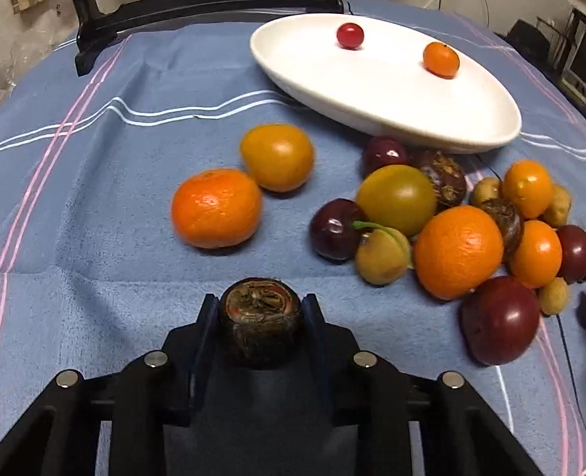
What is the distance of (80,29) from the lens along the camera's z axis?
0.24 meters

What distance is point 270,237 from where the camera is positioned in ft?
0.49

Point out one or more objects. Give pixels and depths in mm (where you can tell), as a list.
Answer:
- pebbled orange mandarin (216,207): 121 mm
- water chestnut (261,324)

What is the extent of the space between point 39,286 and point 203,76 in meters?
0.22

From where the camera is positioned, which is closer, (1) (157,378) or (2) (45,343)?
(1) (157,378)

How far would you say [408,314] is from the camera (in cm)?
13.1

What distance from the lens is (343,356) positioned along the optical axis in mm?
85

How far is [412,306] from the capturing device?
13.3 centimetres

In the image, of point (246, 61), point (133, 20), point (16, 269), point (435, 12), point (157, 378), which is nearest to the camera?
point (157, 378)

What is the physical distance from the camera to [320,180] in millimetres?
171

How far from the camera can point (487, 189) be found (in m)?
0.15

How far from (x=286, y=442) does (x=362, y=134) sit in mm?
185

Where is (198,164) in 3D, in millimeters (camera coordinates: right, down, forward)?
(-58, -45, 173)

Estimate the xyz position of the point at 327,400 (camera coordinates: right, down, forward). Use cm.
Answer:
(1.0, 4.3, 7.1)

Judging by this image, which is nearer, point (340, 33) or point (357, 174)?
point (357, 174)

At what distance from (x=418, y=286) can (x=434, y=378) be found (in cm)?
4.7

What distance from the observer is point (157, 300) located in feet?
0.40

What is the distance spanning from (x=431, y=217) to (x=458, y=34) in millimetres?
541
